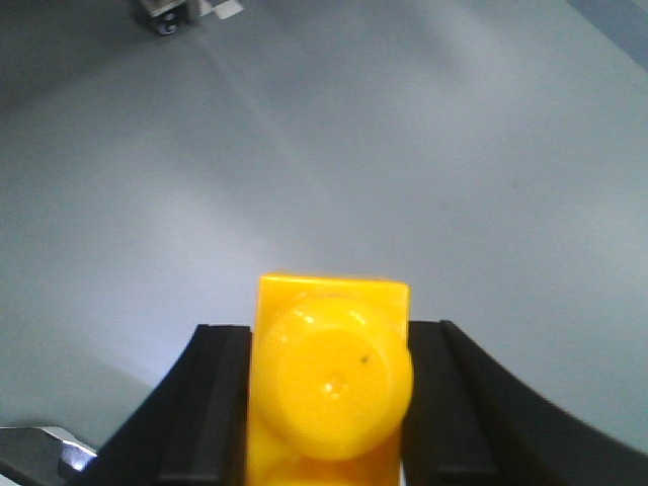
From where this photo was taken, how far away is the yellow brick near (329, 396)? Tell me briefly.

Approximately 0.3 ft.

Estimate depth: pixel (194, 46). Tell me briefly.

About 4.4 ft from the camera.

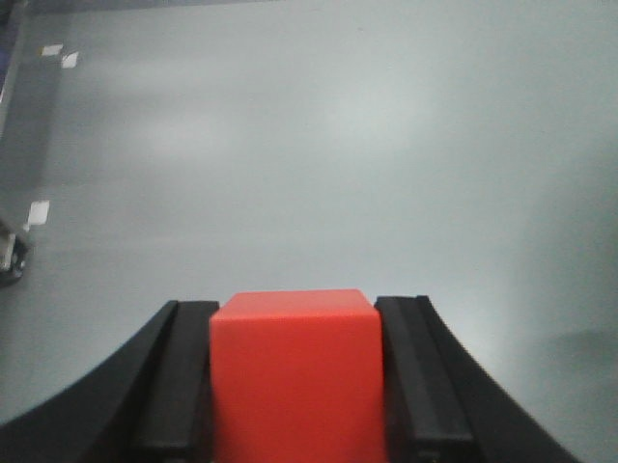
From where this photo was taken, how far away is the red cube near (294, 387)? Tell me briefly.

Approximately 0.3 ft.

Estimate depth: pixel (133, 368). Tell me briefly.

About 0.3 ft from the camera.

